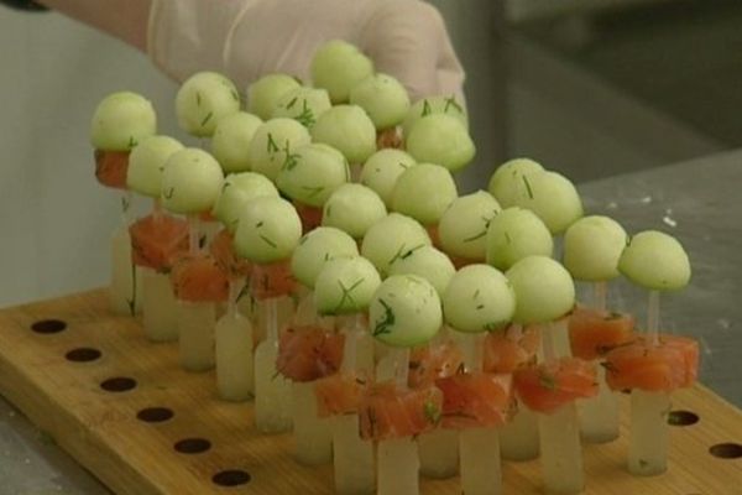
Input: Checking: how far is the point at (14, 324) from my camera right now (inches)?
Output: approx. 44.4 inches
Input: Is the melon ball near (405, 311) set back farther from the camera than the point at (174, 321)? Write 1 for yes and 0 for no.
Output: 0
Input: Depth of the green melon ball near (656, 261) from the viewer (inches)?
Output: approx. 38.2 inches
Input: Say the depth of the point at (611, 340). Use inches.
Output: approx. 39.6 inches
